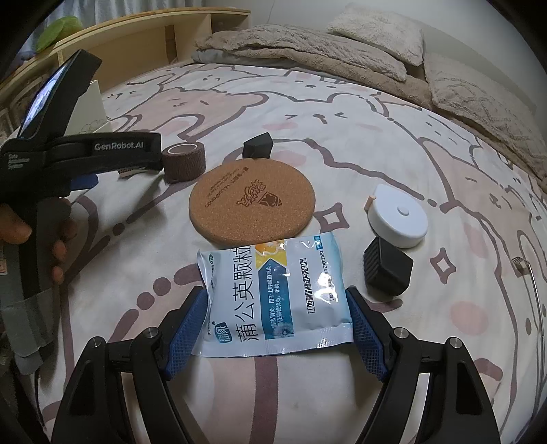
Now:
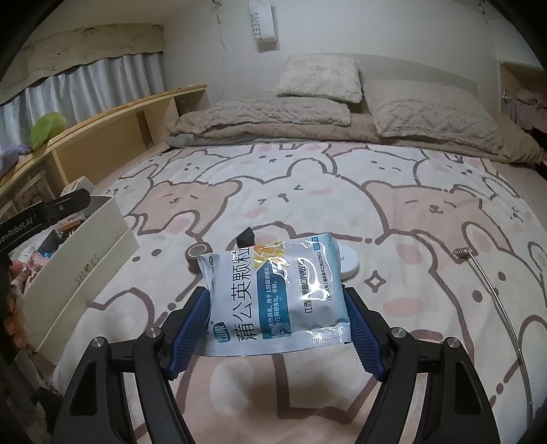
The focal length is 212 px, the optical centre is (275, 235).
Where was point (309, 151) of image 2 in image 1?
[355, 89]
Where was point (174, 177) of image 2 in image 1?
[188, 85]
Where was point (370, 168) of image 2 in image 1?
[425, 128]
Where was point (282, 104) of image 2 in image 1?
[333, 40]
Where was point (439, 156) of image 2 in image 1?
[491, 151]
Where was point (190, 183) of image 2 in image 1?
[204, 91]
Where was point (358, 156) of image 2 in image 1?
[411, 113]
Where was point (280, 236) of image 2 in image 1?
[310, 157]
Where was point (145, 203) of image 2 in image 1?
[145, 105]
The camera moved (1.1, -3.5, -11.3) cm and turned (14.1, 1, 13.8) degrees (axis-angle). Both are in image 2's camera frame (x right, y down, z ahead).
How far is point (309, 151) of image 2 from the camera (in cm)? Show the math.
Same point in image 1: (355, 89)
Lens distortion: too large to triangulate
Depth ~ 62.6 cm
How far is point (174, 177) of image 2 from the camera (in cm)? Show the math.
Same point in image 1: (188, 85)
Lens distortion: too large to triangulate
Depth ~ 61.2 cm
